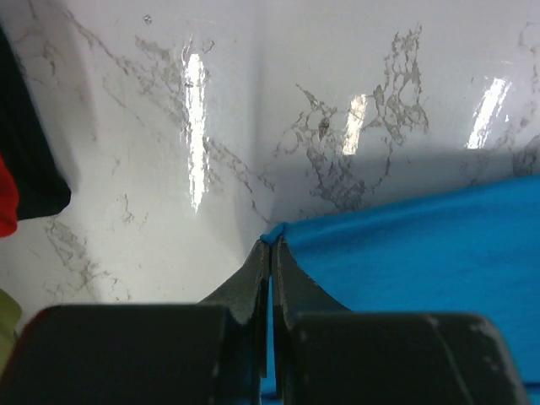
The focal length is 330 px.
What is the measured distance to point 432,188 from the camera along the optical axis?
7.10 inches

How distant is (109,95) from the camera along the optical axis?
0.495 ft

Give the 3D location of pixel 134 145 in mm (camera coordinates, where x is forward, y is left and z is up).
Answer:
(164, 70, 29)

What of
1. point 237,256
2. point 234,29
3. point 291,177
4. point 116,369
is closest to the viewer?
point 116,369

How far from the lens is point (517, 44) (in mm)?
144

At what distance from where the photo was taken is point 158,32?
13.8 cm

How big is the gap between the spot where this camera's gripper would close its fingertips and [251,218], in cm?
4.2

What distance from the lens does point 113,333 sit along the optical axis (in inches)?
1.26

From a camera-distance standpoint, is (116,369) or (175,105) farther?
(175,105)

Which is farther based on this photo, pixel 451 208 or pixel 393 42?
pixel 451 208

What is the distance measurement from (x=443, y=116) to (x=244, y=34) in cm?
10.1

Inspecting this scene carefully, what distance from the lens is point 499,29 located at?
0.141 meters

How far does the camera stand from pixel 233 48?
5.60 inches

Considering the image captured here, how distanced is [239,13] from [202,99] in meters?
0.040

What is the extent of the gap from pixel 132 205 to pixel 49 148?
4.7 centimetres

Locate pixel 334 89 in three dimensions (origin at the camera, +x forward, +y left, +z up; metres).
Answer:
(0.152, -0.028, 0.053)

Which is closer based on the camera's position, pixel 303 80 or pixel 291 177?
pixel 303 80

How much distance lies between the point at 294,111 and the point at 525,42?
0.345ft

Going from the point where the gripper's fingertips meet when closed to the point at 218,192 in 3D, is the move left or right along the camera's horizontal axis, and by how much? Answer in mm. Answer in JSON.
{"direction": "left", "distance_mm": 29}

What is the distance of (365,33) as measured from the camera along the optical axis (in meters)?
0.140

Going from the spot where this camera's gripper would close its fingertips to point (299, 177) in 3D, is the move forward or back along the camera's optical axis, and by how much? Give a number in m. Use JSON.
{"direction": "forward", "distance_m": 0.026}

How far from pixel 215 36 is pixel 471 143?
13.5 centimetres

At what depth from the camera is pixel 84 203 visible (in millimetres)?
180

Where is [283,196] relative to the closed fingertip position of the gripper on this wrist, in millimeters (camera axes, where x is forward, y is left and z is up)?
(32, -7, 23)

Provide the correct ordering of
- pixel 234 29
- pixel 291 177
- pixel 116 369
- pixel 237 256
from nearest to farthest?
1. pixel 116 369
2. pixel 234 29
3. pixel 291 177
4. pixel 237 256

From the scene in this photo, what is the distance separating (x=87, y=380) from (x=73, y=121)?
160 mm

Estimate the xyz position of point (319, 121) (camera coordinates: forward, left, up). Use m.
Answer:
(0.160, -0.022, 0.040)
